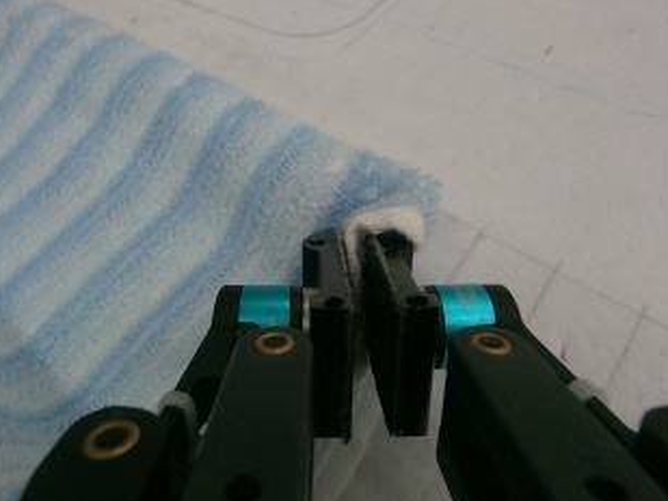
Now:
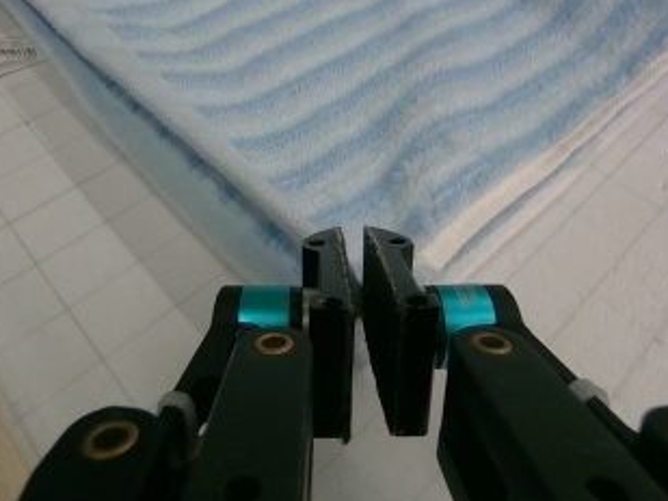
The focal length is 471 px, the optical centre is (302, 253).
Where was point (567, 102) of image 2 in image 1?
hidden
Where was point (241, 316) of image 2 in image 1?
on the gripper
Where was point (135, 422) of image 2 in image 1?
on the gripper
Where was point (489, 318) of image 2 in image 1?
on the gripper
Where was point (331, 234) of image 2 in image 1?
on the gripper
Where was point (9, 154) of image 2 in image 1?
out of view
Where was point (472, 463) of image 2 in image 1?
on the gripper
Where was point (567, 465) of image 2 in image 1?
on the gripper
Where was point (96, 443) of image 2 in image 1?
on the gripper
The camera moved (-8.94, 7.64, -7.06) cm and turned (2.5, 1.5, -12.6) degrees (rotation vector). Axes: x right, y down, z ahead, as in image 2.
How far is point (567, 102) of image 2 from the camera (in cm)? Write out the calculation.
Same point in image 1: hidden, so can't triangulate
Estimated depth ≈ 18.6 cm
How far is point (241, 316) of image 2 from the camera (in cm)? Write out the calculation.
Same point in image 1: it moves with the camera, so can't triangulate
Estimated depth ≈ 8.4 cm
